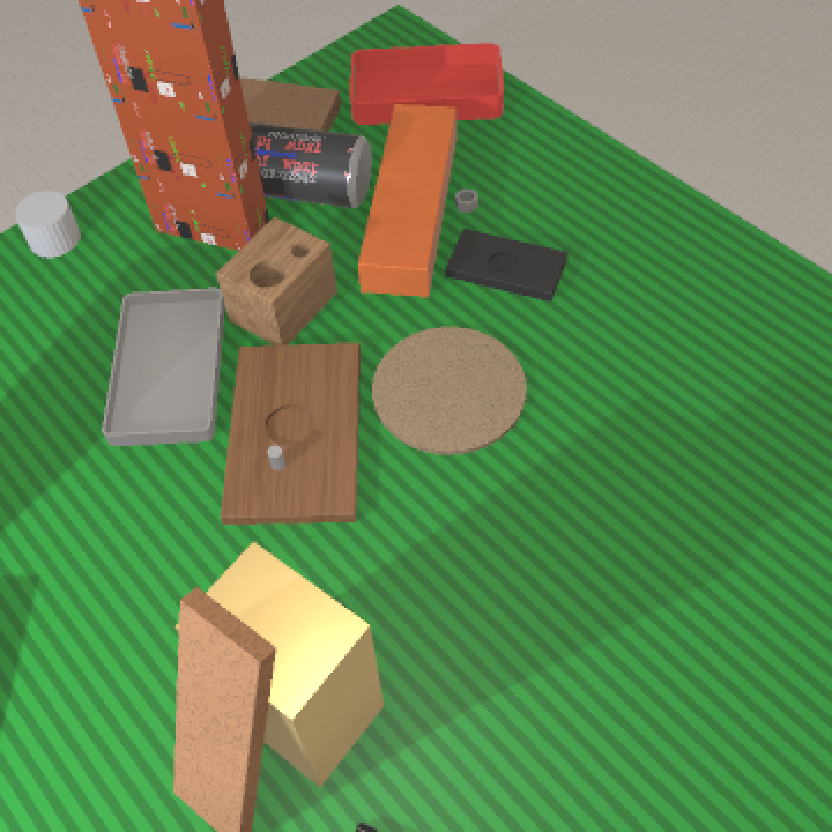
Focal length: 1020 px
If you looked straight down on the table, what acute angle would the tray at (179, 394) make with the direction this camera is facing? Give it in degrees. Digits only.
0
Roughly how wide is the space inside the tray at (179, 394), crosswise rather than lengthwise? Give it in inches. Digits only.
2.7
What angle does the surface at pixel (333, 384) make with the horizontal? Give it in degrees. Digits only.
0
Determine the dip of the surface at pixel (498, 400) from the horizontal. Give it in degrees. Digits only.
0
